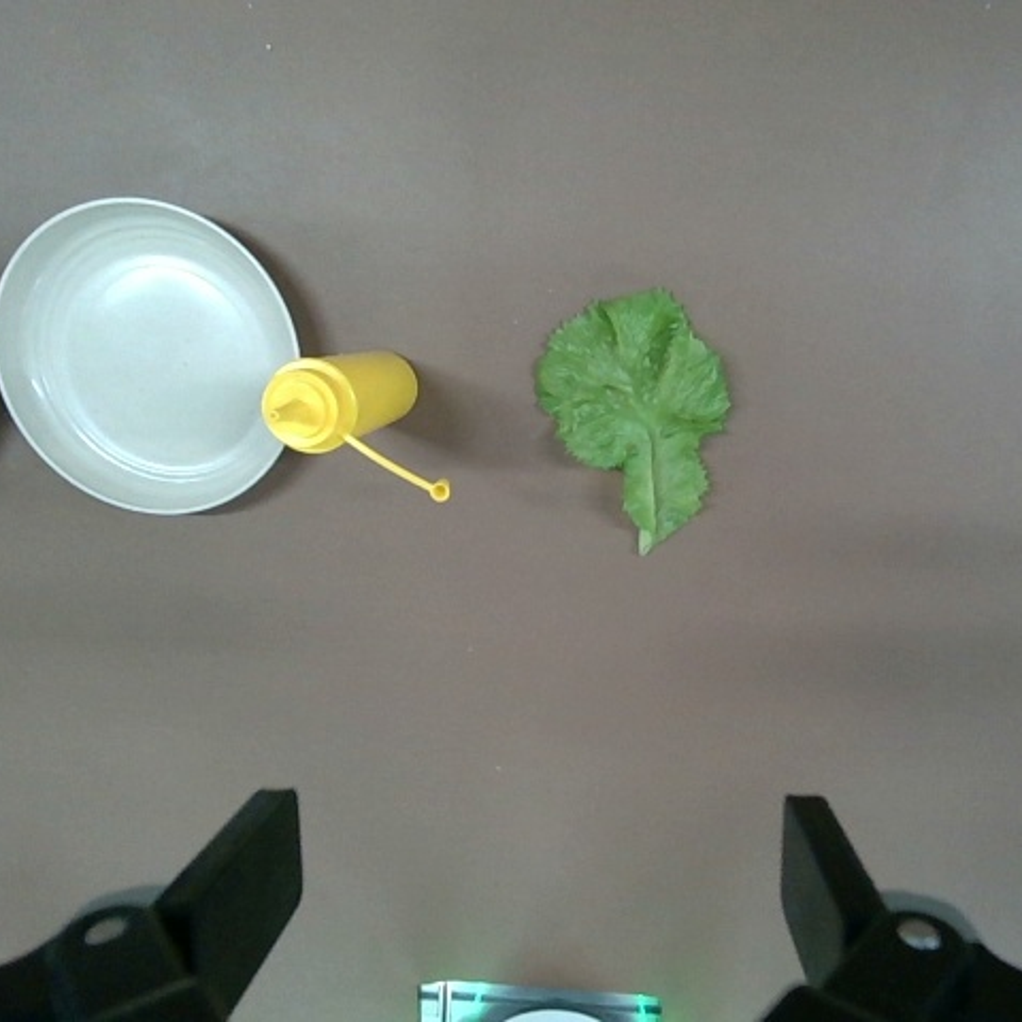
[INFO] width of the lettuce leaf at (637, 401) in scene: 4 inches.
